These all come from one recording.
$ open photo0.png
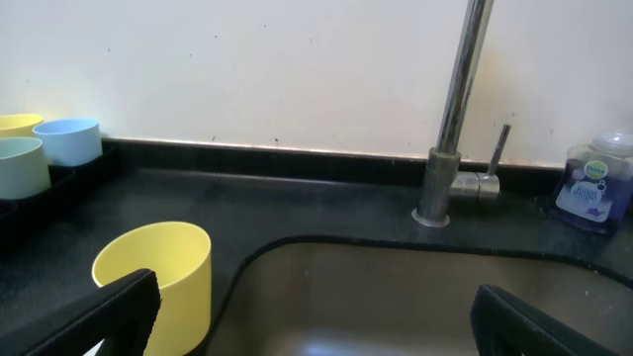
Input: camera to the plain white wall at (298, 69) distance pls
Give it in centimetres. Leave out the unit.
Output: 45.5
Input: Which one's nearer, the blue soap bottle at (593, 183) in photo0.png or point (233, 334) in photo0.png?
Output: point (233, 334) in photo0.png
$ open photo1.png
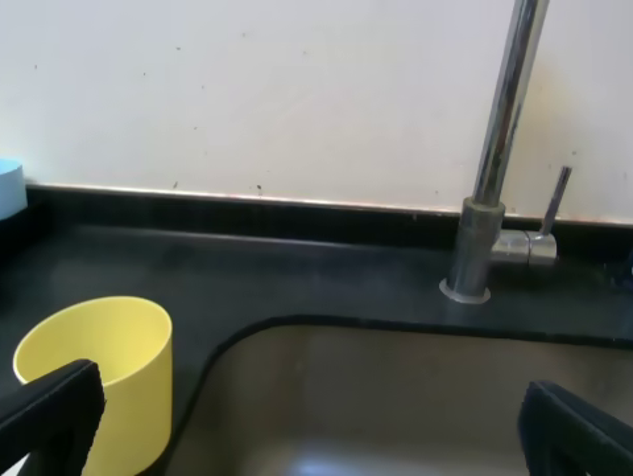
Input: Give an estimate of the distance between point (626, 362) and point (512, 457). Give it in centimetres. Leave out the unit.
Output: 16.1
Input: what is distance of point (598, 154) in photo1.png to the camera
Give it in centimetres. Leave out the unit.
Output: 47.6
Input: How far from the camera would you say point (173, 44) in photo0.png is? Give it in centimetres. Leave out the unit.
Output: 45.0
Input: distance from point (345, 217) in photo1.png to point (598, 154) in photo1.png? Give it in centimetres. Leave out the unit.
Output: 28.4
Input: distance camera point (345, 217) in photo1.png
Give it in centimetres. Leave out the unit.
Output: 49.6
